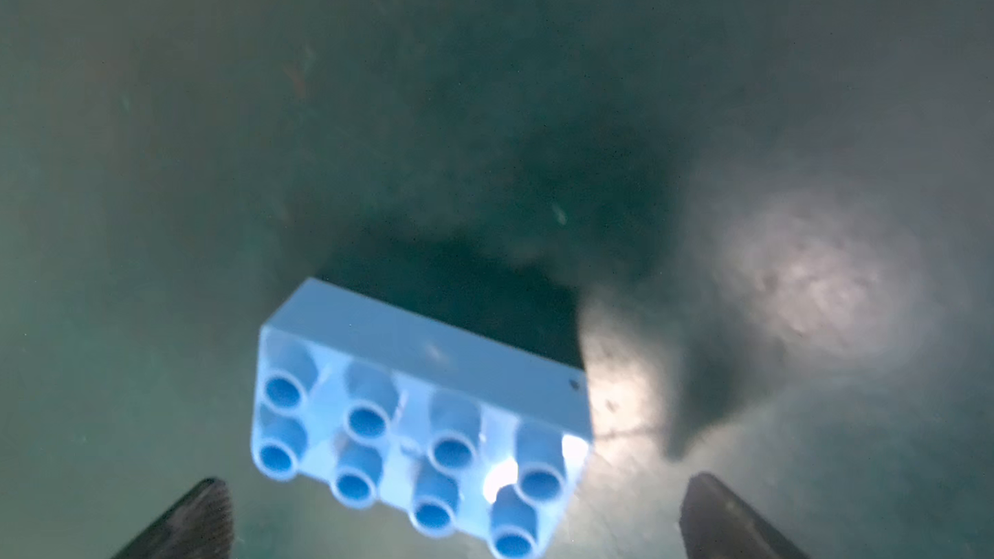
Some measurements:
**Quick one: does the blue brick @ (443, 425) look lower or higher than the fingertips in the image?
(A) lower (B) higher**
(B)

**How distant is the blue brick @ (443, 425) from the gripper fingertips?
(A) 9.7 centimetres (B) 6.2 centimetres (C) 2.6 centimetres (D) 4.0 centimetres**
(C)

